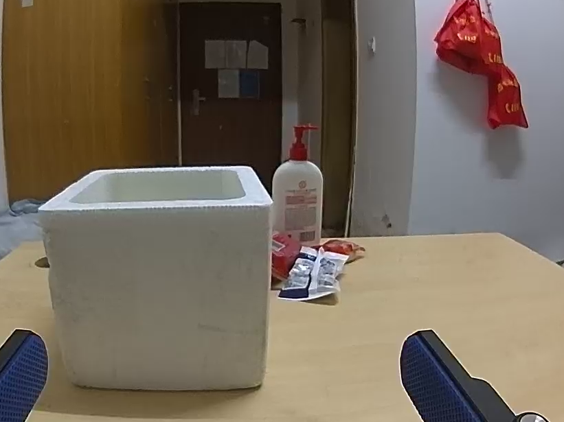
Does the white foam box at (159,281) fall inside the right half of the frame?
no
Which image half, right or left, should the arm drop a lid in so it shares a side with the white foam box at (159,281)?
left
